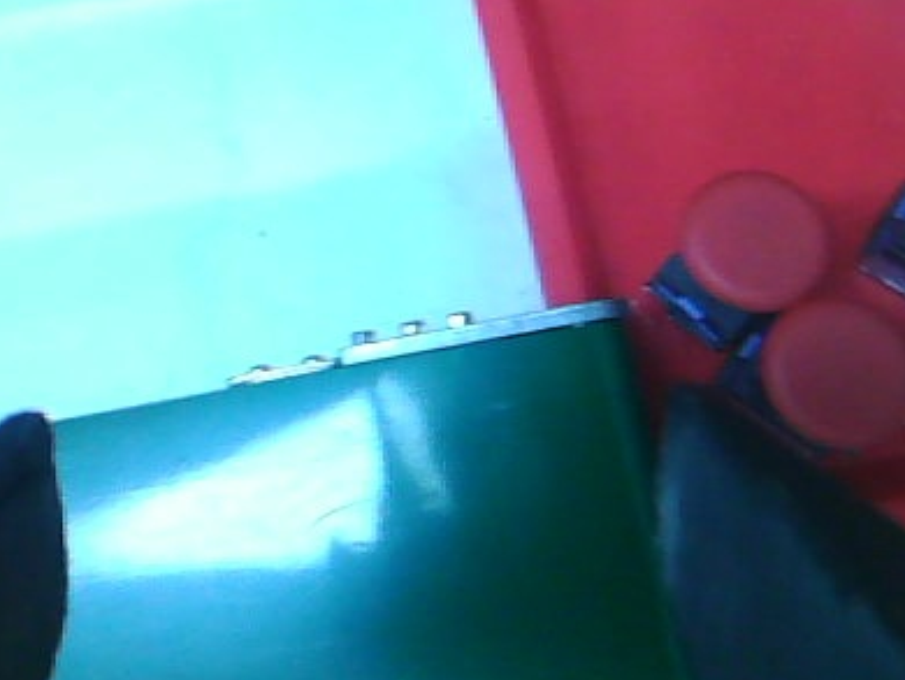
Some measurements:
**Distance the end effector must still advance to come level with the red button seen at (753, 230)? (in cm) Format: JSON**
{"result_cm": 17.8}

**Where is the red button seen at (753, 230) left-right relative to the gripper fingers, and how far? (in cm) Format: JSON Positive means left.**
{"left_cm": -10.2}

